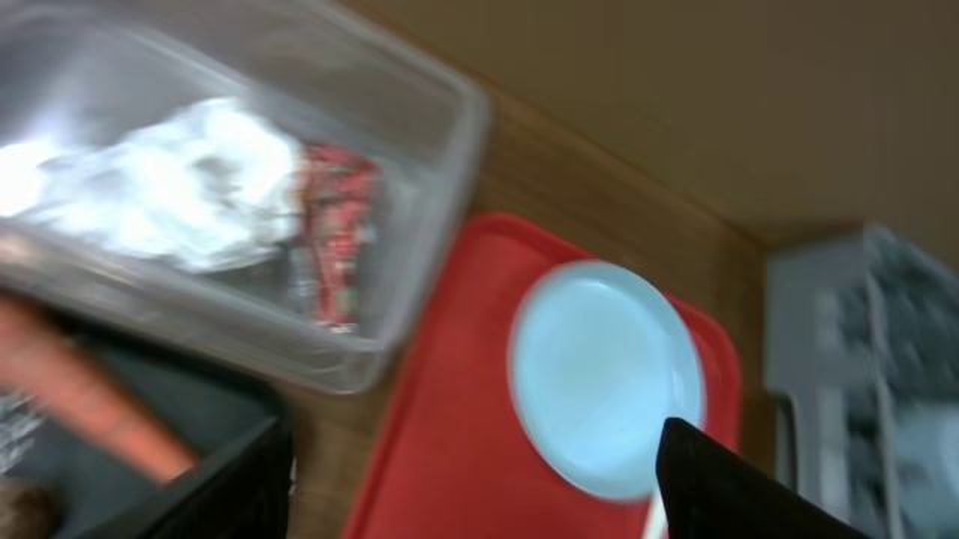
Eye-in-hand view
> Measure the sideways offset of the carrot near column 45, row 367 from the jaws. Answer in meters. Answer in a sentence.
My estimate is 0.218 metres left.
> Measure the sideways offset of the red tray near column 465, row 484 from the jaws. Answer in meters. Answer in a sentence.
My estimate is 0.010 metres left.
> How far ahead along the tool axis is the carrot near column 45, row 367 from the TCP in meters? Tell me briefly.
The carrot near column 45, row 367: 0.125 metres.
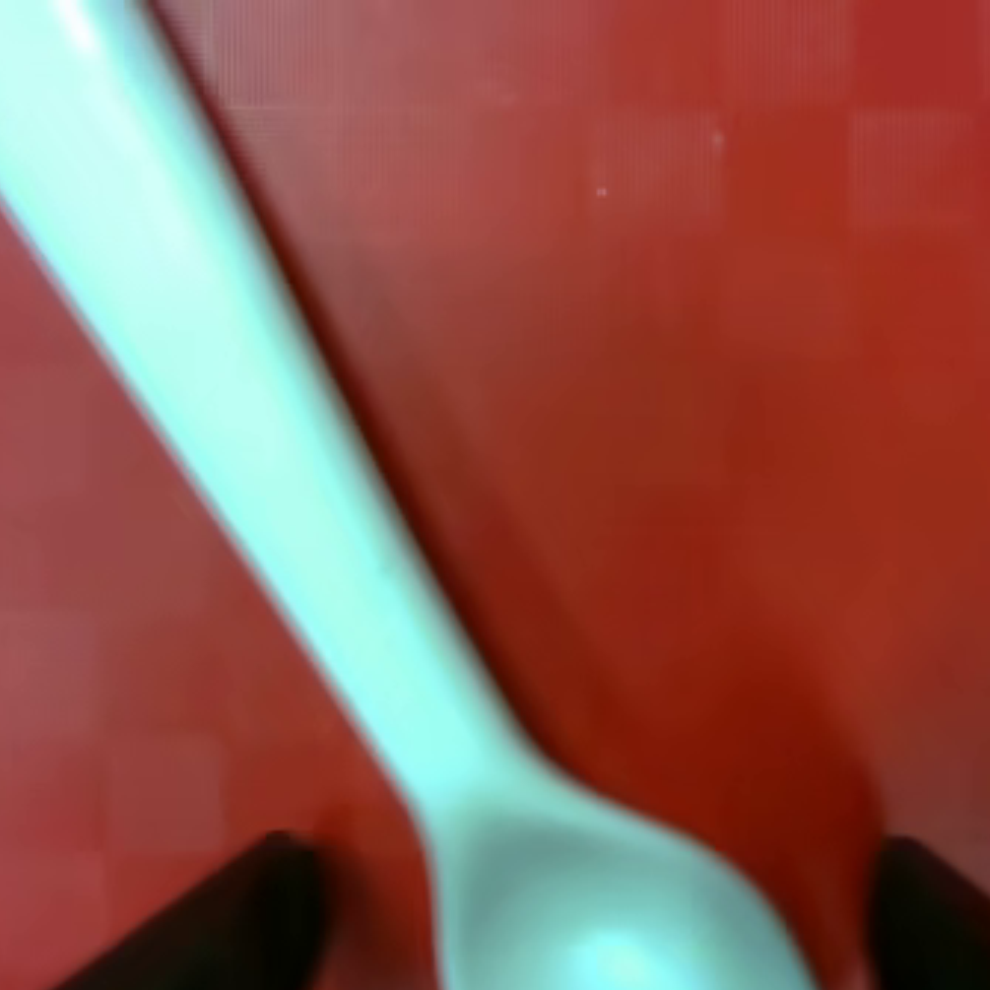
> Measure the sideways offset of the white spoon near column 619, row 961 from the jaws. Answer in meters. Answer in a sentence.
My estimate is 0.003 metres right.
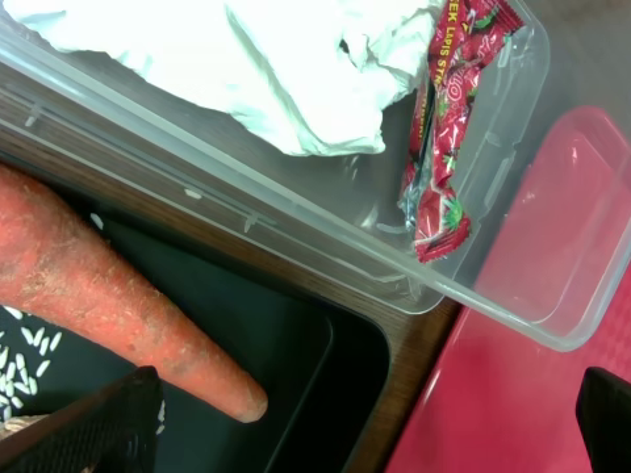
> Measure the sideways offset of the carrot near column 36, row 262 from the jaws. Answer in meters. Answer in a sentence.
My estimate is 0.099 metres left.
